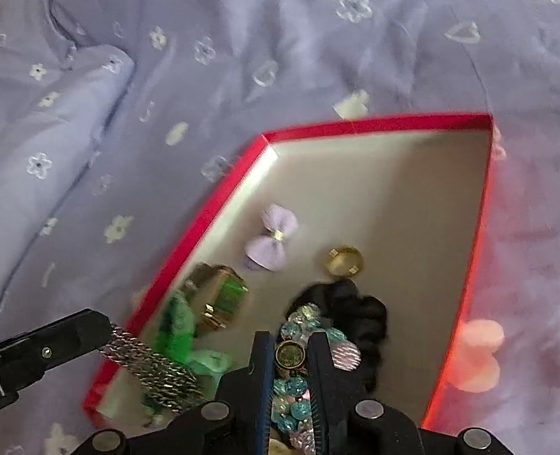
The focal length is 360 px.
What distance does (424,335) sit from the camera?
0.519ft

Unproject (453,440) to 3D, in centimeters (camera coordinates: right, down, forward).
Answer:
(4.2, 5.0, 6.7)

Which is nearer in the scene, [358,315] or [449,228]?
[358,315]

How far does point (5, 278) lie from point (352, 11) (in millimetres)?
638

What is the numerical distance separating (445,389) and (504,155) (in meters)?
0.16

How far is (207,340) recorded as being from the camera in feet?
0.73

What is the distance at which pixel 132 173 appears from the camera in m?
0.46

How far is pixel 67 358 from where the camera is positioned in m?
0.14

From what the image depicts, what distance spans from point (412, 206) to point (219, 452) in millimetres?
190

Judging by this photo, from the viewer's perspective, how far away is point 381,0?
0.35 m

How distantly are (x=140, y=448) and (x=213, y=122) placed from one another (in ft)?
1.35

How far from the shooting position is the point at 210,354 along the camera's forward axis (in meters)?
0.20

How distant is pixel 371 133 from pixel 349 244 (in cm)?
10.1

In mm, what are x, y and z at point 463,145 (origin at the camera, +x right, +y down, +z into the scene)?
(128, -59, 221)

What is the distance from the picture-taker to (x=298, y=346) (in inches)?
4.73

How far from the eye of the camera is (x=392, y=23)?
13.55 inches

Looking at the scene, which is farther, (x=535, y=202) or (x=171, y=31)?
(x=171, y=31)

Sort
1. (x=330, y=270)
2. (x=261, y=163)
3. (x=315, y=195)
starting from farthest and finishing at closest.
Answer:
(x=261, y=163) → (x=315, y=195) → (x=330, y=270)

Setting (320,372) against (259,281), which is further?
(259,281)

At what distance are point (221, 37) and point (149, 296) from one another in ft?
1.29

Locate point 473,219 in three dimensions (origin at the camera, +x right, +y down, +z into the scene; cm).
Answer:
(11.2, -0.6, 18.5)

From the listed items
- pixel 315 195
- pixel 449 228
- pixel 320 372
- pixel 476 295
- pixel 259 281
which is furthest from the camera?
pixel 315 195

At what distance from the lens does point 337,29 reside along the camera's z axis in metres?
0.38
